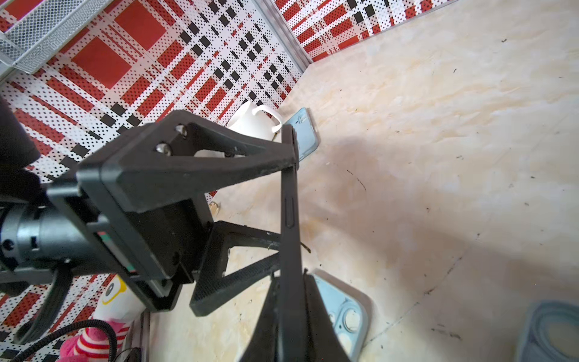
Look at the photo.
The picture puts the point at (509, 307) at a depth of 0.119 m.
The point at (82, 63) has a depth from the camera of 0.413 m.
Along the camera's viewing axis, the point at (419, 12) is 0.415 m out.
By my estimate, the point at (274, 333) is 0.062 m from the camera.
Of the point at (460, 99) and the point at (286, 68), the one farther from the camera is the point at (286, 68).
In camera coordinates, the point at (326, 74) has a depth of 0.498 m.
